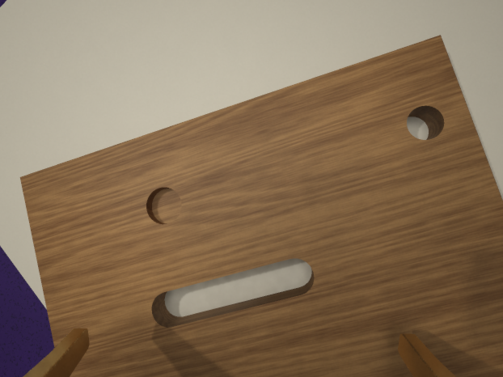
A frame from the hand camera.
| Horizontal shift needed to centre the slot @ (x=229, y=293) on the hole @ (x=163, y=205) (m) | 0.047 |
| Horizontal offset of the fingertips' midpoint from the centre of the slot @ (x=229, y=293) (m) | 0.013 |
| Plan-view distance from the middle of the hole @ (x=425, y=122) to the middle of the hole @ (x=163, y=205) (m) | 0.112 |
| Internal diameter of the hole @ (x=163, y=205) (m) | 0.016 |
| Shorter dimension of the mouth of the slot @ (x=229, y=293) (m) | 0.015 |
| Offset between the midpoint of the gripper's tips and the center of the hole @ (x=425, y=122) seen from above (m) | 0.105 |
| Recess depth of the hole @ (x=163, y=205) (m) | 0.005 |
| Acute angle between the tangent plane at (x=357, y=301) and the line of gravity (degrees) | 90 |
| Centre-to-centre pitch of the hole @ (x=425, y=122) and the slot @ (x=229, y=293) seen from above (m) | 0.104 |
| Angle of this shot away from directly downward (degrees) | 9 |
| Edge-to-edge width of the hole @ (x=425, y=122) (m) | 0.014 |
